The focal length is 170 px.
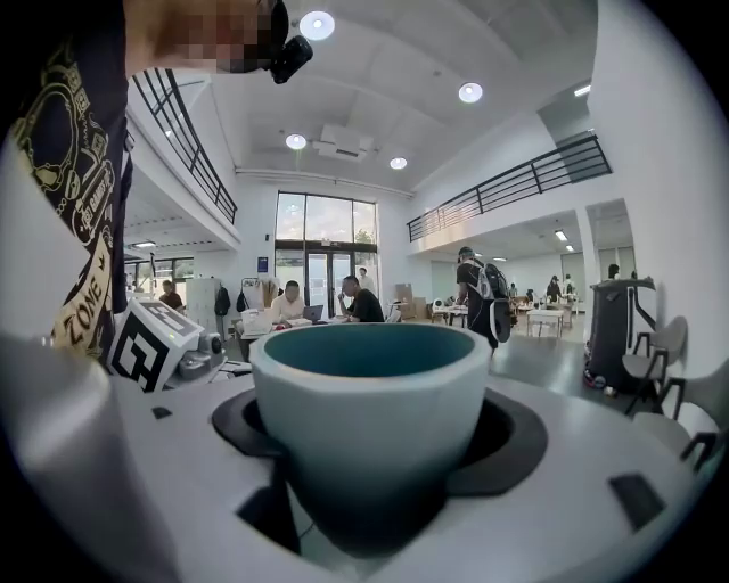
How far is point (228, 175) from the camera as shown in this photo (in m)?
3.384

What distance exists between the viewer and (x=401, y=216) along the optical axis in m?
6.447

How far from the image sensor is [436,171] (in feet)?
15.963

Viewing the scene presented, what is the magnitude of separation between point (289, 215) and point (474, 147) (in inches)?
233.36

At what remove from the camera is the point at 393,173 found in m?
5.515

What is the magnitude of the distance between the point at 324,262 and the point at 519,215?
5441 millimetres

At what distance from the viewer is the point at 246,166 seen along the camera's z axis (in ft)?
13.043

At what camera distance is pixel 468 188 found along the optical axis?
13.058ft

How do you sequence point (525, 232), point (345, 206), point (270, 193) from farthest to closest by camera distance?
point (345, 206) > point (270, 193) > point (525, 232)

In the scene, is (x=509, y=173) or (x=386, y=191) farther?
(x=386, y=191)

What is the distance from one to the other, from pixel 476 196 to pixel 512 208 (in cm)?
115.6

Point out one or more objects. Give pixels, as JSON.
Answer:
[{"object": "cup", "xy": [370, 399]}]

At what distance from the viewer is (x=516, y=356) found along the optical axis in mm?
2068

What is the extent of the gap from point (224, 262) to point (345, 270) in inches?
148.10

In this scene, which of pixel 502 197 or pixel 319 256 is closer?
pixel 502 197

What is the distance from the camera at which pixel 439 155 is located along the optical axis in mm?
4260

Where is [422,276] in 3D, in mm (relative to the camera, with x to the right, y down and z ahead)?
(2043, -440, 6692)

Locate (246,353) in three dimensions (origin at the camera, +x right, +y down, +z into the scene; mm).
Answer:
(-1134, 608, 1308)
